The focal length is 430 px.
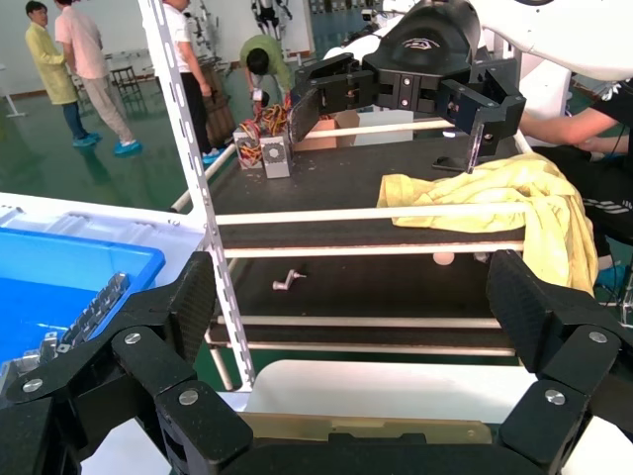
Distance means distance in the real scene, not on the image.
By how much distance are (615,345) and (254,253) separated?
1140mm

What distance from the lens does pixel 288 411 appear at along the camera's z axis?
726mm

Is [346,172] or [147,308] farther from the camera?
[346,172]

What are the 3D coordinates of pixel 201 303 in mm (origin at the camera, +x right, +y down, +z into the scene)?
(-37, 22, 141)

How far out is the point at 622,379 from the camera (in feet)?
0.317

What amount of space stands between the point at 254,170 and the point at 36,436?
161.1 cm

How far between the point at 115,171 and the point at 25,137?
158.5 cm

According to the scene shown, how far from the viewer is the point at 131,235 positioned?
66.8 centimetres

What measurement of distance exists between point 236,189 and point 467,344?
0.911 m

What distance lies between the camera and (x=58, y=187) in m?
3.742

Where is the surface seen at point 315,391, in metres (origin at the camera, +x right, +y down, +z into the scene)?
(-0.002, 0.272, 0.755)

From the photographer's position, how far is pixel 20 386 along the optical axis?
9.2cm

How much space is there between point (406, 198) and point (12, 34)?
616.7cm

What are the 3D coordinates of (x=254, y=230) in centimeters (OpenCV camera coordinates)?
(-17.9, -2.1, 126.1)

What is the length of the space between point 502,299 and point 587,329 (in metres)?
0.041

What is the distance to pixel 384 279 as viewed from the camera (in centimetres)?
152.7

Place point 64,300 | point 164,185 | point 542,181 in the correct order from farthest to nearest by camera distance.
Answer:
1. point 164,185
2. point 542,181
3. point 64,300

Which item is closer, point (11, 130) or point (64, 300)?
point (64, 300)

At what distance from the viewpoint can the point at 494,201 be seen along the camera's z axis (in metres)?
1.053

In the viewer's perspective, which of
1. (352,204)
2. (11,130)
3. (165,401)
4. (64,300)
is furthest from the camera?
(11,130)

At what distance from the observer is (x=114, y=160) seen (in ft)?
13.885

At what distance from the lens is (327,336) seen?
1.284 m

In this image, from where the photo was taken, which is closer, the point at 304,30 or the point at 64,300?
the point at 64,300
